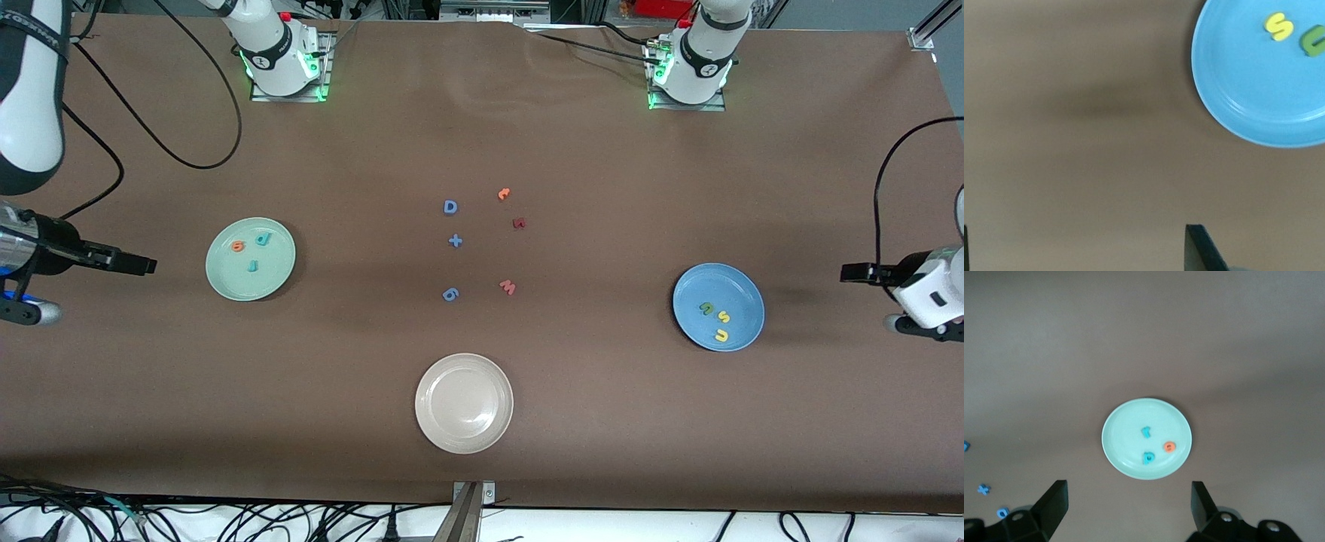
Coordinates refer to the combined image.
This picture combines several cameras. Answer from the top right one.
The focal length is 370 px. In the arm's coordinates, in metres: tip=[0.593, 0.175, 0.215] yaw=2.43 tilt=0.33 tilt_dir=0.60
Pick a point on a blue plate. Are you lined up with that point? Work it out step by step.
Blue plate: at (1269, 100)
Going straight down, the gripper lands at: (1108, 70)
Gap right in the picture ≈ 0.156 m
Gap up in the picture ≈ -0.028 m
Picture right, in the arm's axes = (cos(yaw), sin(yaw)) = (cos(2.43), sin(2.43)) = (-0.757, 0.653)
Picture up, in the arm's axes = (-sin(yaw), cos(yaw)) = (-0.653, -0.757)
Move = gap right × picture right + gap up × picture up = 0.156 × (-0.757, 0.653) + (-0.028) × (-0.653, -0.757) = (-0.100, 0.123) m
Target = tip + move = (0.593, 0.175) + (-0.100, 0.123) = (0.493, 0.298) m
Distance to move = √((-0.100)² + 0.123²) = 0.159 m
Lined up (within 0.02 m)? 0.159 ≥ 0.02, so no
